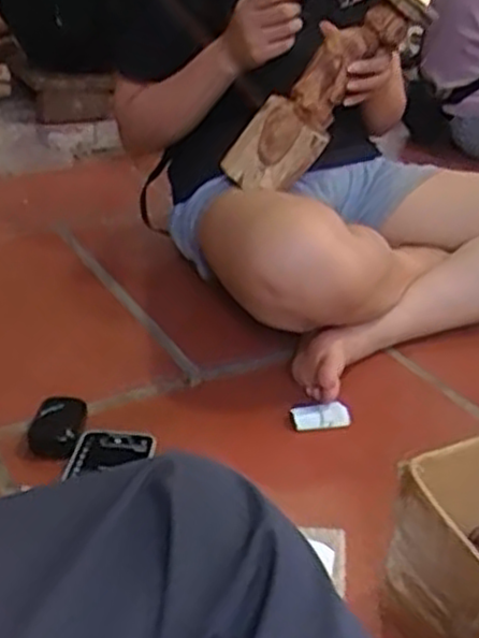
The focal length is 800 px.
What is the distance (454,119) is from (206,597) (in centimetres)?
142.3

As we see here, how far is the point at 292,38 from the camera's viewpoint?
924mm

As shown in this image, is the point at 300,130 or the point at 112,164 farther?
the point at 112,164

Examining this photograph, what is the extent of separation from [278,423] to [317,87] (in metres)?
0.410

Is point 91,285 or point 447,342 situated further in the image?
point 91,285

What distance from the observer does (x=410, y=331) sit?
107.1 centimetres

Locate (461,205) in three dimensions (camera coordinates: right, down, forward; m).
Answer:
(0.313, -0.160, 1.149)

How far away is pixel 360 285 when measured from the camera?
32.67 inches

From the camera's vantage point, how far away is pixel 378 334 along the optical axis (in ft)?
3.373

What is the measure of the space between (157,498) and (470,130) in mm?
1379

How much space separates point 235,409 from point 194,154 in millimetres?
379

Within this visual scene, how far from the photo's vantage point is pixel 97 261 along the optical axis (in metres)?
1.235

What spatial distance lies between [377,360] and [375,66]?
0.352 metres

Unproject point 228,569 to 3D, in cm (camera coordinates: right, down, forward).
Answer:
(-0.6, 12.9, 41.1)

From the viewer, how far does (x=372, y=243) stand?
0.879 metres

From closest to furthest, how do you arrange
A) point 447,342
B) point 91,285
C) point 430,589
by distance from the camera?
point 430,589
point 447,342
point 91,285

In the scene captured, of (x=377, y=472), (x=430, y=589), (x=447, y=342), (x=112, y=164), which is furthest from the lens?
(x=112, y=164)

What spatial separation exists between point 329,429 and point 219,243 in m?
0.287

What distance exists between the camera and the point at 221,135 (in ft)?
3.403

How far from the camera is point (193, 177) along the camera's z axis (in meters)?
1.107

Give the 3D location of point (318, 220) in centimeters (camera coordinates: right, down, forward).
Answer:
(8.4, -10.5, 86.7)

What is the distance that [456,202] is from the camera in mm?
1154

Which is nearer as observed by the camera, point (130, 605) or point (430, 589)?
point (130, 605)
